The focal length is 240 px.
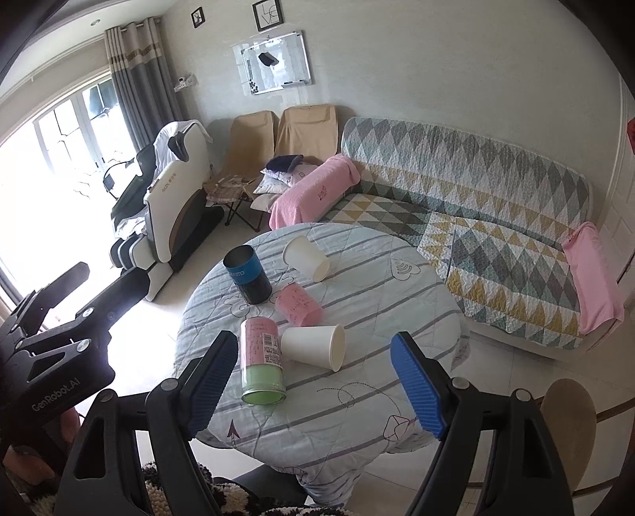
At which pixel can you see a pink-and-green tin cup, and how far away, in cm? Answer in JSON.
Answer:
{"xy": [261, 363], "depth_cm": 32.8}

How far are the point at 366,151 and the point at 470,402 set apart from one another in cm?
143.9

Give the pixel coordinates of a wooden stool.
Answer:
(572, 416)

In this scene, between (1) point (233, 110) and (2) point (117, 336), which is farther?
(1) point (233, 110)

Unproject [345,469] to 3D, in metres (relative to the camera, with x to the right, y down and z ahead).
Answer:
(0.046, 0.284, 0.266)

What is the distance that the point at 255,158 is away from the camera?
1.859 meters

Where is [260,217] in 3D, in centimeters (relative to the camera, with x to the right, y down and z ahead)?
(-45.1, -46.5, 202.7)

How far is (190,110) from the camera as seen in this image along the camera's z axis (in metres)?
2.001

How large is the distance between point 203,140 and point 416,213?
5.974ft

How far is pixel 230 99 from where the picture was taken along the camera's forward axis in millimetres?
1691

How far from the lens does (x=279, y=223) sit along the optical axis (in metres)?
1.156

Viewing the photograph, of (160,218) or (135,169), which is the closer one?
(160,218)

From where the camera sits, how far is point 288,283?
0.516 m

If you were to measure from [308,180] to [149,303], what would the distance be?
4.801ft

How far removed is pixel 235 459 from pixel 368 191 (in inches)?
61.95

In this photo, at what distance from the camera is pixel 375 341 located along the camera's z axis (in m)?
0.388

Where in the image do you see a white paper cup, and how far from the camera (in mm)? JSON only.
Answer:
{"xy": [313, 347], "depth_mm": 343}

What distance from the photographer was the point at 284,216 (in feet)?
3.686

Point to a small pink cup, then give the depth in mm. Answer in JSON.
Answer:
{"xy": [298, 303], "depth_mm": 403}

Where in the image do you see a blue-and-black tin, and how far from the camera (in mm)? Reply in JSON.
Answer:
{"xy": [248, 273], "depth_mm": 430}

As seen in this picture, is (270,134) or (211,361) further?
(270,134)

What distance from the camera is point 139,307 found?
1541 mm
